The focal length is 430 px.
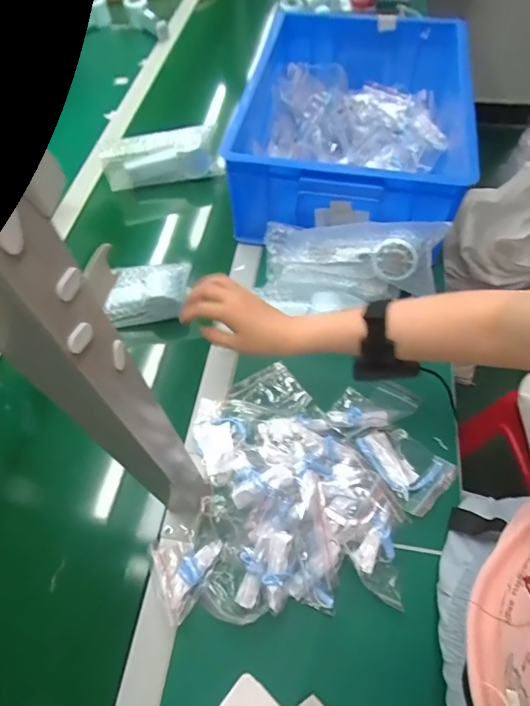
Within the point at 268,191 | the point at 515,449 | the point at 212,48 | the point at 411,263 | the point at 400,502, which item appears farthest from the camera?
the point at 212,48

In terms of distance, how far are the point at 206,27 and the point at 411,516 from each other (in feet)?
4.902

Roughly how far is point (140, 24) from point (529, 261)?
3.854 ft

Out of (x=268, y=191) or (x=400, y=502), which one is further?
(x=268, y=191)

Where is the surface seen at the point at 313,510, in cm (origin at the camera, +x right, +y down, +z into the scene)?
(5.1, 16.5, 45.1)

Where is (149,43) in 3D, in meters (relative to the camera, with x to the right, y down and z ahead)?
(-0.283, -0.763, 1.056)

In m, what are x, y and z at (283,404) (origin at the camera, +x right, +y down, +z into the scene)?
(0.024, 0.068, 0.572)

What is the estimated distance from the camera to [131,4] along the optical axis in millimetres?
1056

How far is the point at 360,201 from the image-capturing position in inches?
23.50

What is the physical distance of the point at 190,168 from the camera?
797 mm

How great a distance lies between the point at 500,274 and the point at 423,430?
83.2 centimetres

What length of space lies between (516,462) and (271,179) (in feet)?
2.082

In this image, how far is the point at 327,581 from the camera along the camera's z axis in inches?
17.55

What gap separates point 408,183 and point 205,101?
3.858 ft

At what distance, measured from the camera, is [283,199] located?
2.046ft

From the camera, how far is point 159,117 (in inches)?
54.92

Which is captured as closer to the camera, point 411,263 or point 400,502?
point 400,502

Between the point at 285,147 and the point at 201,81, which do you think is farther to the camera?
the point at 201,81

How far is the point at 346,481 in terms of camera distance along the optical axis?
0.488 m

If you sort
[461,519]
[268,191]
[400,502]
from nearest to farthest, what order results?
[461,519]
[400,502]
[268,191]

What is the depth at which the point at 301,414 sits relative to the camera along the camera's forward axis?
1.835ft

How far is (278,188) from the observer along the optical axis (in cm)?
60.8

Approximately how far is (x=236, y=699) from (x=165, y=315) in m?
0.462
